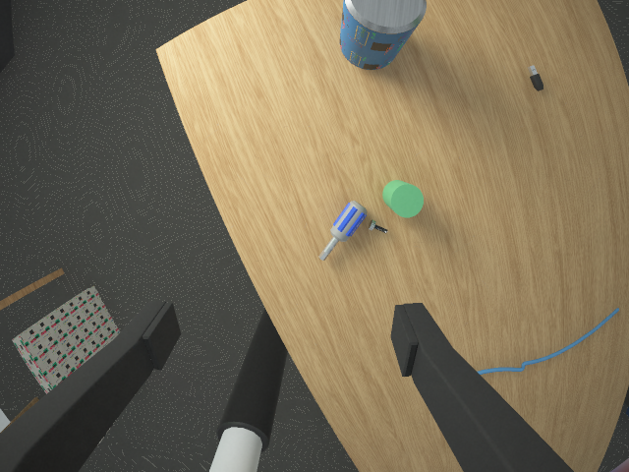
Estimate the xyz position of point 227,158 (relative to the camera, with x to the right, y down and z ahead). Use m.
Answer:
(-0.100, -0.089, 0.350)

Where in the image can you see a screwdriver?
[345, 226]

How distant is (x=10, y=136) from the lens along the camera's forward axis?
126.7cm

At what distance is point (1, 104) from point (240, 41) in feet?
7.32

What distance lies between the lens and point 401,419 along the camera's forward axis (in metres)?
0.44

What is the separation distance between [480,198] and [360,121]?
171mm

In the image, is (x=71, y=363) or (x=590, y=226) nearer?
(x=590, y=226)

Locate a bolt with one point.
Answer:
(376, 227)

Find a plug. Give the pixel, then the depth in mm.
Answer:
[536, 79], 295 mm

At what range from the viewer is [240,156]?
1.145 feet

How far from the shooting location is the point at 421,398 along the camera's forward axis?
16.76 inches

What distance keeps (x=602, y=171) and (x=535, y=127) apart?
150 millimetres

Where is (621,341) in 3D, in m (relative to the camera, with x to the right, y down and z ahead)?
(0.610, 0.210, 0.396)

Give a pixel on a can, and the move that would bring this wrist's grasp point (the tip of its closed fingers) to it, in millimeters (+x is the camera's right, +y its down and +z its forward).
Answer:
(377, 29), offset (57, -179, 119)

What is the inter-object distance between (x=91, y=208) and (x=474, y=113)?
1.69 metres

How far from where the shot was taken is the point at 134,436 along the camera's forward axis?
70.59 inches

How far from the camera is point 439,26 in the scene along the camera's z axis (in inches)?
11.74

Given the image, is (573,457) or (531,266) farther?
(573,457)

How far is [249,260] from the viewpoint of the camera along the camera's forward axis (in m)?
0.38

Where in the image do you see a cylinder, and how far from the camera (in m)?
[403,198], 0.303 m

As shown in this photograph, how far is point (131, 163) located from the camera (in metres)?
1.29

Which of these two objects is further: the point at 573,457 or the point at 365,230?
the point at 573,457
